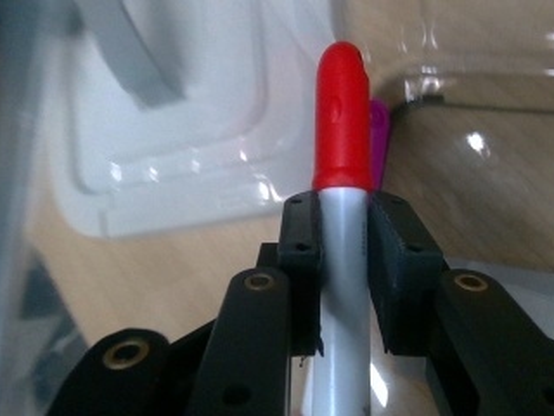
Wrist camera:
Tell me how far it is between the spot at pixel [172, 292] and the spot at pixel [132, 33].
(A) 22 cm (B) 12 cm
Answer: B
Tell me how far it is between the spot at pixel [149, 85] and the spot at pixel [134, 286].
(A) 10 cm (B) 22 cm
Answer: A
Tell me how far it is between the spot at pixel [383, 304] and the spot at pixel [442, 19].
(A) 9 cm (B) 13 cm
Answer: B
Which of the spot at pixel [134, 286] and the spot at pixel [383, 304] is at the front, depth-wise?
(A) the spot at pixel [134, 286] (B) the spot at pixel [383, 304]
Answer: B
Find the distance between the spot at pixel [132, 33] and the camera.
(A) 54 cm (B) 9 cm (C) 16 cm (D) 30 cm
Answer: C
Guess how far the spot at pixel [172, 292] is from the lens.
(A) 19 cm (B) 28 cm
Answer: A
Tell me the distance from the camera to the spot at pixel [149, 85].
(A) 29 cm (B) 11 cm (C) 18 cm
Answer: C
